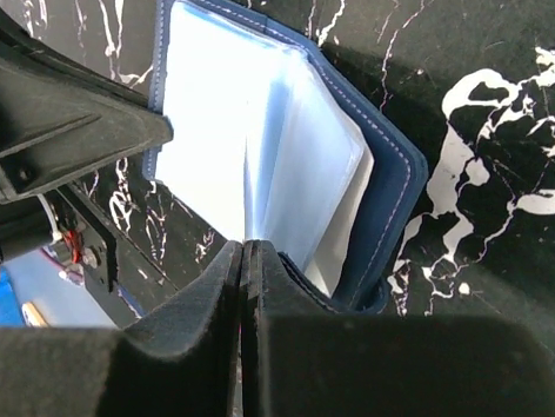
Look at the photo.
[request] The spot at (505, 121) — depth? (in cm) Just the number.
[reply] 13.2
[request] Where along the depth axis is the spot at (81, 298), counting from the camera? (in cm) Just the number.
[reply] 49.7
[request] Estimate the camera's range to the spot at (323, 189). (in cm) Just the number.
[reply] 13.4
[request] Estimate, in the real 3D scene, the distance from the spot at (475, 132) to the spot at (323, 189). (in cm) Just the number.
[reply] 5.0
[request] I'd like to know the distance between the spot at (198, 132) and the spot at (505, 121). (in cm) Just the number.
[reply] 13.0
[request] The spot at (181, 193) is how far from the spot at (81, 298)? (in cm) Just the number.
[reply] 32.2
[request] Looking at this photo, is the spot at (198, 132) or the spot at (475, 132) farther from where the picture was taken?
[reply] spot at (198, 132)
